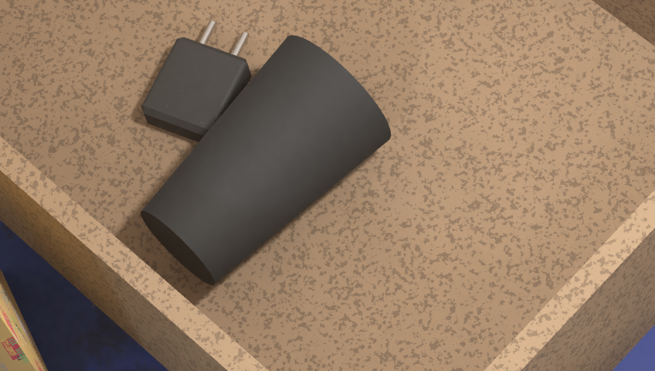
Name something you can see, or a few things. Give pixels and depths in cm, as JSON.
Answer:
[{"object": "cup", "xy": [266, 160], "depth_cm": 108.5}]

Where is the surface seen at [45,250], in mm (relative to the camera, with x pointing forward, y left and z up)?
(1124, 139, -32)

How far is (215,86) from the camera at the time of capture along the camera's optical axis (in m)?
1.159

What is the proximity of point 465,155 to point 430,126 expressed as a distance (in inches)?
0.96

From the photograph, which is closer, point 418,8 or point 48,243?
point 48,243

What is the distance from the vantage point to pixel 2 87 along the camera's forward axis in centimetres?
119.2

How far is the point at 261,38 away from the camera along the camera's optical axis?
118.7cm

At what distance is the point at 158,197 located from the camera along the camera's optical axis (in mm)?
1093

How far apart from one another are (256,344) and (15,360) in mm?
145

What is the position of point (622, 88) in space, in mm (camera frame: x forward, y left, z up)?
(1151, -149, 49)

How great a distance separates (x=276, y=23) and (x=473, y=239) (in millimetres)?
162

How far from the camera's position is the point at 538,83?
3.797 ft

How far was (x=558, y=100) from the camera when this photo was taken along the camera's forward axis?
3.779 feet

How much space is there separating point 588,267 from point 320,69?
183mm

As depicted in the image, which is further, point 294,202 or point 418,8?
point 418,8

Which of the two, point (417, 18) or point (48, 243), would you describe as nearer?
point (48, 243)

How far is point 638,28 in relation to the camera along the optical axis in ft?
3.795

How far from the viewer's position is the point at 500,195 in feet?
3.719
